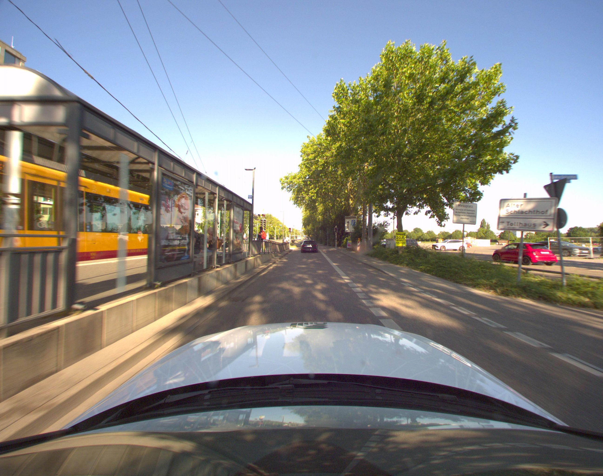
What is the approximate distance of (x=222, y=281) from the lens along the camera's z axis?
7041 millimetres

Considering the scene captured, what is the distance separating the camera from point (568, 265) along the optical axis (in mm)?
15221

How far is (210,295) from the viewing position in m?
5.91

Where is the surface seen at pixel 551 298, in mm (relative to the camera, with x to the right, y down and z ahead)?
(6635, 1637, 6091)

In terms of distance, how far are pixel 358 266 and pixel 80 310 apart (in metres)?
11.6

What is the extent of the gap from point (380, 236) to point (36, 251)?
24.4 meters

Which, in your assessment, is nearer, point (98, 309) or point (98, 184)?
point (98, 309)

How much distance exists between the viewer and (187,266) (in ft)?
17.3

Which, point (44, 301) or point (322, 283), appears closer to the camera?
point (44, 301)

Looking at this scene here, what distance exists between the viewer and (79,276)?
2.77 m

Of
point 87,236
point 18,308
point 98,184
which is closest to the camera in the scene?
point 18,308

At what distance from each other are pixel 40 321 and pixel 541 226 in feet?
35.0

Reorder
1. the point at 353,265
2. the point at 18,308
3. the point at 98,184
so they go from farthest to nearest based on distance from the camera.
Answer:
the point at 353,265, the point at 98,184, the point at 18,308

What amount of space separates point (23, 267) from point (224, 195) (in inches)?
218

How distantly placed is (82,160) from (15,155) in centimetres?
86

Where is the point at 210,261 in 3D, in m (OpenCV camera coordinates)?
(-3.30, 0.85, 7.82)

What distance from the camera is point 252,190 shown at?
467 inches

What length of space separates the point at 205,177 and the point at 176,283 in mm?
3248

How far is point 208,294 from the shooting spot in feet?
19.6

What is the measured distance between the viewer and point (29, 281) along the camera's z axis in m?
2.27

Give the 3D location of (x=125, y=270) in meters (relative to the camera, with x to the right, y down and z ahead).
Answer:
(-2.80, 0.52, 3.50)

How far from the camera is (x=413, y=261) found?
12.9 metres

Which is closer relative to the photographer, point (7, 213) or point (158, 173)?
point (7, 213)
